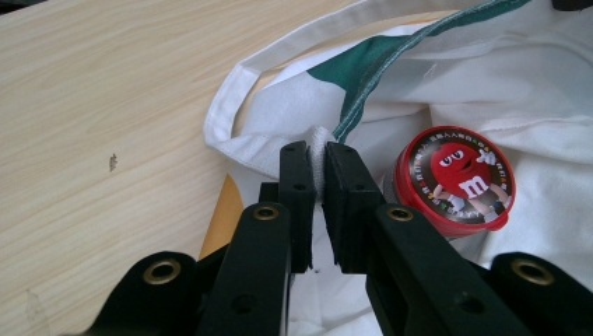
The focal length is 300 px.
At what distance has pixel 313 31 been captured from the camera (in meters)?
0.27

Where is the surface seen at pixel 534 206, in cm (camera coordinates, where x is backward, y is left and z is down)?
(-21.2, -16.8, 2.7)

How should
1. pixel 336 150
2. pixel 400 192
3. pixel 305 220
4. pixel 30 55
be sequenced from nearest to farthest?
pixel 305 220
pixel 336 150
pixel 400 192
pixel 30 55

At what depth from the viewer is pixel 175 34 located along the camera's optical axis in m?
0.31

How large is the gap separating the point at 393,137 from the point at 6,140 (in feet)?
1.07

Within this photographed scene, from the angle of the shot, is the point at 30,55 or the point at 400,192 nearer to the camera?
the point at 400,192

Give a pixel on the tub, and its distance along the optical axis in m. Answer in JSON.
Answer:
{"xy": [453, 184], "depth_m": 0.167}

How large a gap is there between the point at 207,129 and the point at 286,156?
161 millimetres

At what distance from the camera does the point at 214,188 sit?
24.1 cm

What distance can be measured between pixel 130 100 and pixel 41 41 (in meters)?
0.12

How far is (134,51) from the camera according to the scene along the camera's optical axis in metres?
0.29

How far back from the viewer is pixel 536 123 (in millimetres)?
223

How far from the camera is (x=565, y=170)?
21.5 cm

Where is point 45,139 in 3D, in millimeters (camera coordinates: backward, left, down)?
(-253, 211, -24)

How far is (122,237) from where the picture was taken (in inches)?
8.77

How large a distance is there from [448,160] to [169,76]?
24.8 centimetres

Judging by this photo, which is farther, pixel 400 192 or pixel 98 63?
pixel 98 63

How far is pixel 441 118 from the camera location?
238 mm
